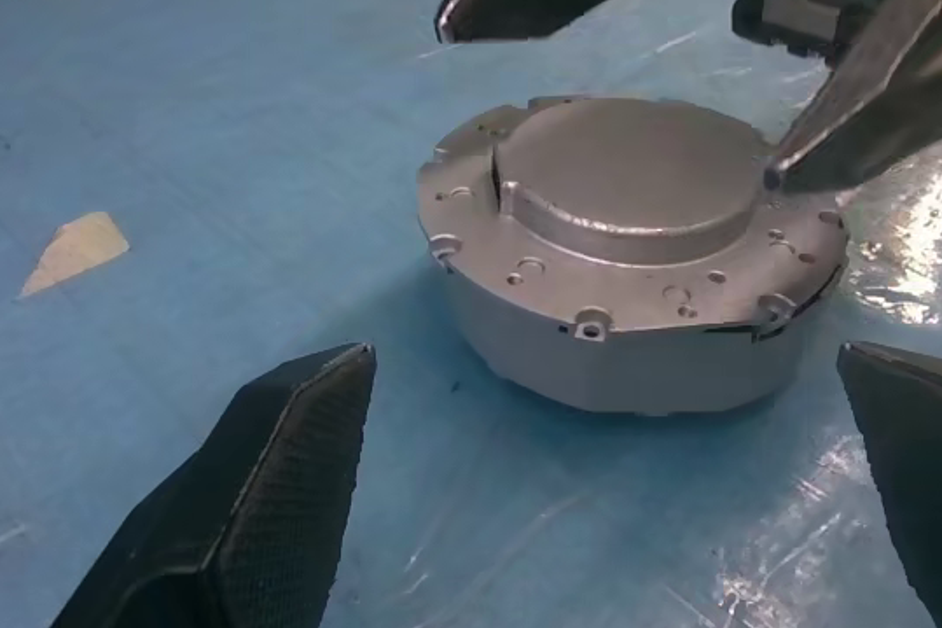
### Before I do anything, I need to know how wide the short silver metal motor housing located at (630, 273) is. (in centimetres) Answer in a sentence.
Width-wise, the short silver metal motor housing located at (630, 273) comes in at 8.0 cm.

